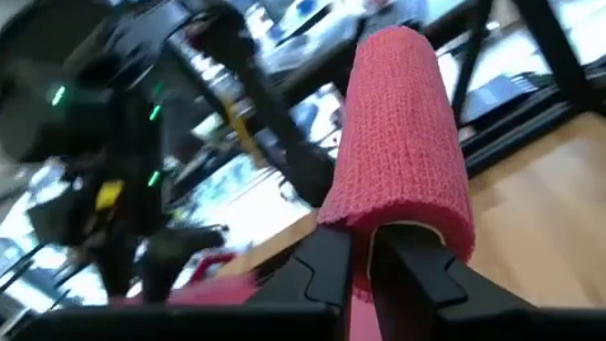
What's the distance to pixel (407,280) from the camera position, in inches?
3 inches.

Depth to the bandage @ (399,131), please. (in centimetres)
I'd say 11 centimetres.

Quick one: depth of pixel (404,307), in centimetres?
Around 7 centimetres.

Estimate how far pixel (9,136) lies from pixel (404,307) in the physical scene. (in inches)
Somewhere around 13 inches.

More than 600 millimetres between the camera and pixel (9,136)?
no

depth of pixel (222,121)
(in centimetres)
Somewhere near 117 centimetres.

